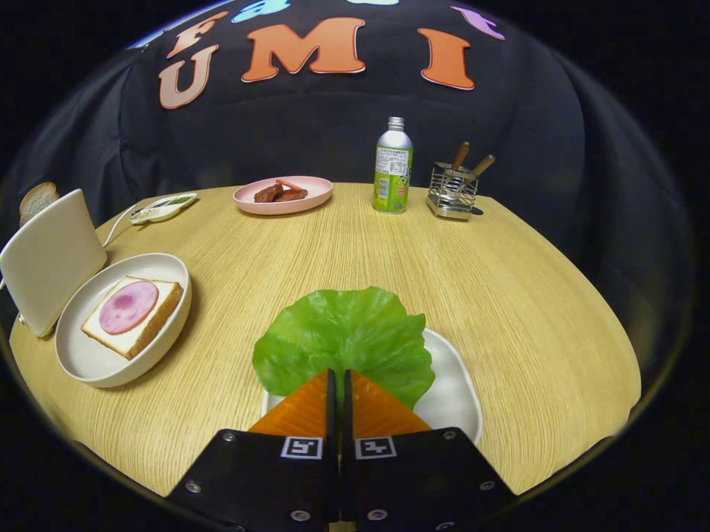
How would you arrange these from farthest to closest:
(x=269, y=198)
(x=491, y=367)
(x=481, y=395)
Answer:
(x=269, y=198) > (x=491, y=367) > (x=481, y=395)

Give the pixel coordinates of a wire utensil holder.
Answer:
(452, 192)

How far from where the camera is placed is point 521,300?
0.811 feet

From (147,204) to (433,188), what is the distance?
2.769 ft

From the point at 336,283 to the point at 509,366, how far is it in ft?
0.664

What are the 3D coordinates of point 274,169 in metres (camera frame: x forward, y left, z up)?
(0.700, 0.257, 0.363)

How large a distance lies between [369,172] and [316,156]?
0.563ft

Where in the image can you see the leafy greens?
(342,336)

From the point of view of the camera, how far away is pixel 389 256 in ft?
1.042

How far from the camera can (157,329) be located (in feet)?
0.528

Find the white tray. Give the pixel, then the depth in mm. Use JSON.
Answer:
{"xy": [452, 391], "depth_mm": 146}

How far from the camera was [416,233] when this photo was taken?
1.250 feet

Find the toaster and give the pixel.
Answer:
(52, 258)

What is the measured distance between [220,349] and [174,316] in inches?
2.06

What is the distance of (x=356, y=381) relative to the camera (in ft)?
0.390

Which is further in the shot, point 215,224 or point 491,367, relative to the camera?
point 215,224

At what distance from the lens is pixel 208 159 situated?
67.9cm

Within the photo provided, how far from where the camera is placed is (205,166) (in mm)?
698

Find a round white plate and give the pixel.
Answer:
[83,358]

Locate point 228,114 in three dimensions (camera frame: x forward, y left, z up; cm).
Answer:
(55.9, 40.1, 58.3)

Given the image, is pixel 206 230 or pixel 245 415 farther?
pixel 206 230

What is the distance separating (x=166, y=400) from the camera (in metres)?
0.115

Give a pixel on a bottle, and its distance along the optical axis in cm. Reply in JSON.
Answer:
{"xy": [393, 166], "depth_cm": 37.6}
